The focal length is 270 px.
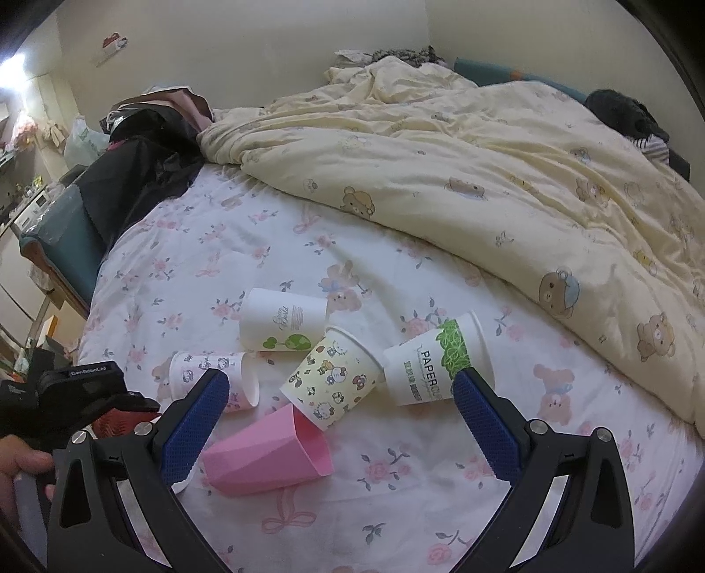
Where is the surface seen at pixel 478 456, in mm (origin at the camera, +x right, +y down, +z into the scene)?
(118, 141, 180)

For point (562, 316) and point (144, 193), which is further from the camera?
point (144, 193)

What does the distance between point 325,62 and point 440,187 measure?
128.5 centimetres

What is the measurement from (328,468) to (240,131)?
2.439 ft

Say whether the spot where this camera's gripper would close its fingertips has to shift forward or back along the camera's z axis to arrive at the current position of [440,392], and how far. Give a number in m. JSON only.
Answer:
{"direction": "forward", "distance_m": 0.061}

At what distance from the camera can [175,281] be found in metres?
0.38

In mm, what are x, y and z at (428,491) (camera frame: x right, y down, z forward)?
(73, 165, 173)

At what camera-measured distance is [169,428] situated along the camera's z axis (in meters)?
0.07

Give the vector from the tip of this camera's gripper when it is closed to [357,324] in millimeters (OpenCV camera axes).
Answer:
(16, -2, 163)

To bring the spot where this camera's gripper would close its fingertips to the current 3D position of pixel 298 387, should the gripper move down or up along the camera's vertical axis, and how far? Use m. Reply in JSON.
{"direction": "down", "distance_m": 0.036}

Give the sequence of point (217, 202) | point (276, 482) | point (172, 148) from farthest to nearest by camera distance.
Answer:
point (172, 148) → point (217, 202) → point (276, 482)

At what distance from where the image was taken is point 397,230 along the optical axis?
362 millimetres

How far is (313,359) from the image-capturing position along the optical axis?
211 millimetres

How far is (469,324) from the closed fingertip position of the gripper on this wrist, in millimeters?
112

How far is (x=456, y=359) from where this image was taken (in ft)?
0.59

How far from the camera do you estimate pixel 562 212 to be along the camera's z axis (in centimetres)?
29.0

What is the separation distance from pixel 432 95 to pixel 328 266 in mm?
700

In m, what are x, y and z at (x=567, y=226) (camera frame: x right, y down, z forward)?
(0.299, -0.088, 0.259)

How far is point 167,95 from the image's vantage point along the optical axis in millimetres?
729

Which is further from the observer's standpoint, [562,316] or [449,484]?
[562,316]

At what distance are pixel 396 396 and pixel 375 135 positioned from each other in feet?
1.36

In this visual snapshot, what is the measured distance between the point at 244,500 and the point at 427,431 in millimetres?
179

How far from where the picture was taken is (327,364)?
0.669 feet

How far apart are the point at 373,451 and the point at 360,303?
0.529ft

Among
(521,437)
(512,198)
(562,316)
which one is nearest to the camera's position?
(521,437)

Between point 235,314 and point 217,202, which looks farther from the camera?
point 217,202

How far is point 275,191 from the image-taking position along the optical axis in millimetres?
509
